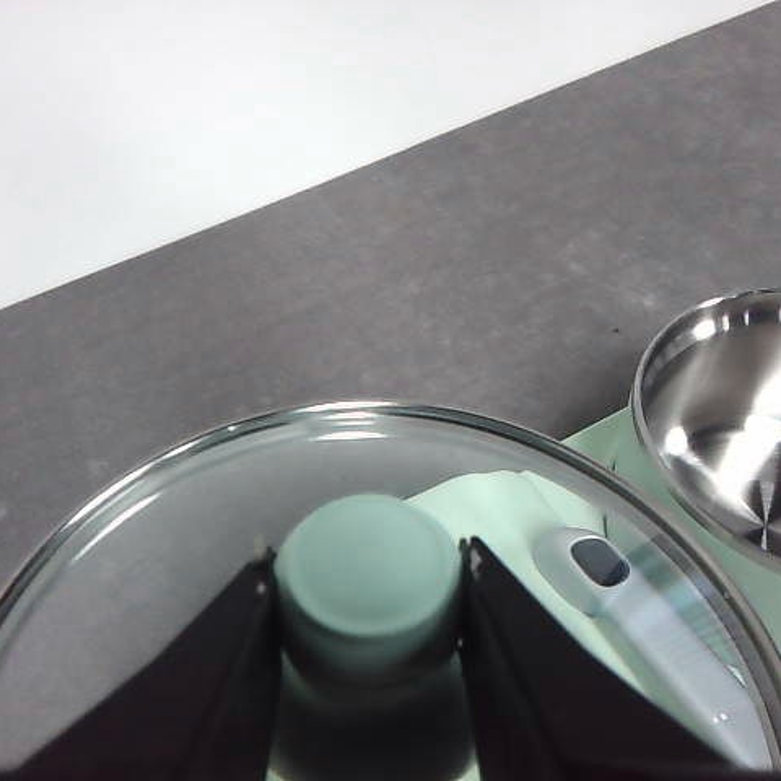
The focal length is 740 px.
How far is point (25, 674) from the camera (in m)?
0.148
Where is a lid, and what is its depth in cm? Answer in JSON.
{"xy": [132, 568], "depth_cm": 16.5}
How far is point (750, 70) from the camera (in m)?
0.727
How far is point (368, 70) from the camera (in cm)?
63.0
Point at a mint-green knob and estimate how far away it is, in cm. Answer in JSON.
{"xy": [366, 570], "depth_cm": 10.9}
